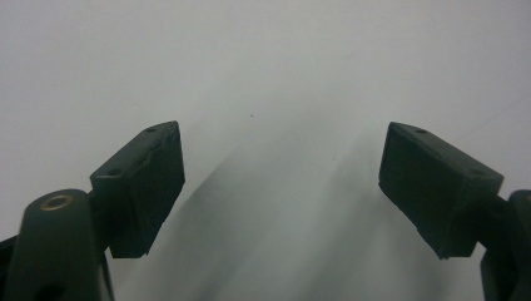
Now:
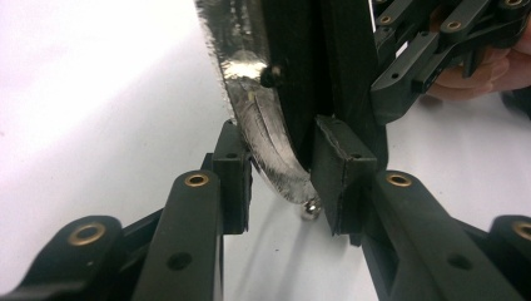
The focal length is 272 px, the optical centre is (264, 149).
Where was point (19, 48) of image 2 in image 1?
out of view
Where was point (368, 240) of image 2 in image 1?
on the gripper
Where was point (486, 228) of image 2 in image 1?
out of view
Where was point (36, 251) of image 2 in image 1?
out of view
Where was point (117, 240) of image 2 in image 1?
on the gripper
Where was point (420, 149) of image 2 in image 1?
out of view
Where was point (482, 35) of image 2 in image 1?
out of view
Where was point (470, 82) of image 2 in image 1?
out of view
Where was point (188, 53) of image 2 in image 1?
out of view
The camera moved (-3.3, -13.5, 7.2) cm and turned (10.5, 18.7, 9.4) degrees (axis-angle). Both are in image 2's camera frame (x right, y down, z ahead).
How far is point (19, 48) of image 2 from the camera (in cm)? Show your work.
In image 1: out of view, so can't triangulate
Depth by eye ≈ 18.7 cm
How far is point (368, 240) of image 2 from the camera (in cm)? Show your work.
In image 1: it moves with the camera, so can't triangulate
Depth by eye ≈ 7.8 cm
